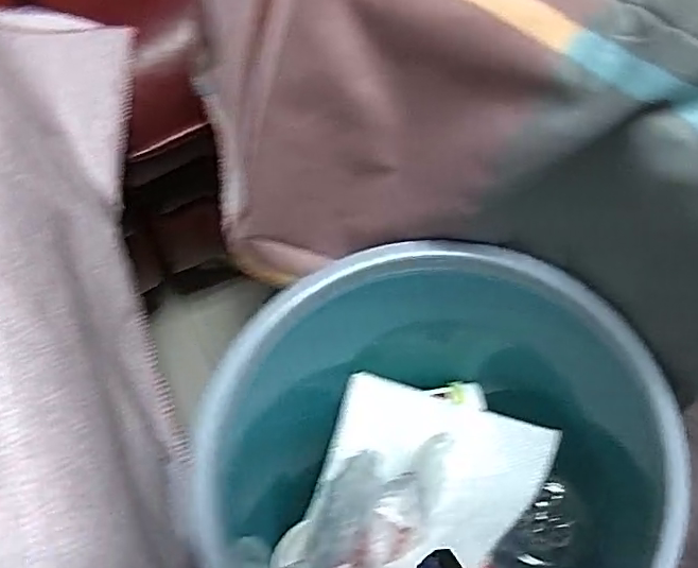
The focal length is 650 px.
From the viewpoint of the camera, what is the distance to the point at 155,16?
514 millimetres

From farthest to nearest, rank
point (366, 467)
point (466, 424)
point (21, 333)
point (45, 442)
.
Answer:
point (466, 424) → point (366, 467) → point (21, 333) → point (45, 442)

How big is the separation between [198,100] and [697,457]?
0.448m

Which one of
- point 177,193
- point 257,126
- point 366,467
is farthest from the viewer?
point 177,193

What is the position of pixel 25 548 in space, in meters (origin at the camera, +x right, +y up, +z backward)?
(-0.114, -0.094, -0.199)

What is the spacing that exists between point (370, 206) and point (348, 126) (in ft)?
0.151

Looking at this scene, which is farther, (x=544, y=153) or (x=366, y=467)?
(x=366, y=467)

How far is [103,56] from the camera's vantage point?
48.5 cm

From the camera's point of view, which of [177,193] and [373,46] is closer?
[373,46]

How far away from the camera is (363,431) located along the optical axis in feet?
1.265

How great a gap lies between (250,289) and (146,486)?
0.574m

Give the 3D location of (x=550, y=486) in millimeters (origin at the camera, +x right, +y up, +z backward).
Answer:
(123, -113, -362)

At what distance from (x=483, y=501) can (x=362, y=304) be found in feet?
0.414

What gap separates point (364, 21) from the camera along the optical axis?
11.53 inches

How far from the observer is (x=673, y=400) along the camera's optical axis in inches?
11.20

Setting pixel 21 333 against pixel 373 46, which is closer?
pixel 21 333

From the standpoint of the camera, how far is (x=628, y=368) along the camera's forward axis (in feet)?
0.990

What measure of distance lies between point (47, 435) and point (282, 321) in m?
0.130

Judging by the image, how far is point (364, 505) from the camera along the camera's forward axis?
297 millimetres

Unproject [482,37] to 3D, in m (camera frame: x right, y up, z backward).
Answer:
(0.060, 0.106, -0.263)

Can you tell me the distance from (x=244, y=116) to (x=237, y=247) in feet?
0.278

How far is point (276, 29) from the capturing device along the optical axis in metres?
0.297

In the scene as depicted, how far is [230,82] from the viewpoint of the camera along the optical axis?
346 millimetres
